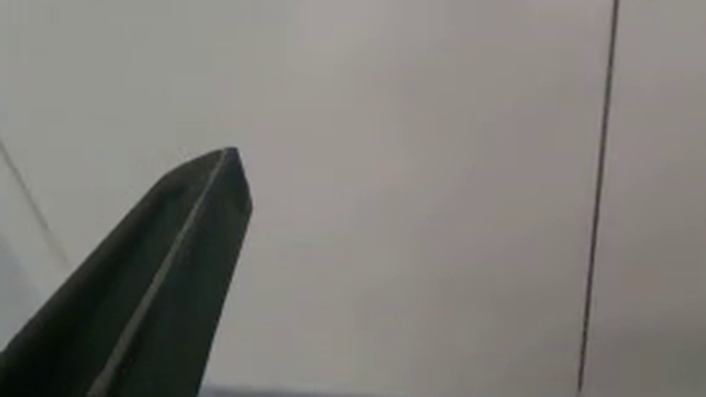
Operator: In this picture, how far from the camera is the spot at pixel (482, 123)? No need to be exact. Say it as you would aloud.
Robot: nineteen inches
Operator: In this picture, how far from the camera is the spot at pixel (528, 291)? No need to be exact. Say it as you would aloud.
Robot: twenty-three inches
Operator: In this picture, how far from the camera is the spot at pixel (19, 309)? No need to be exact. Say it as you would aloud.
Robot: twenty-seven inches
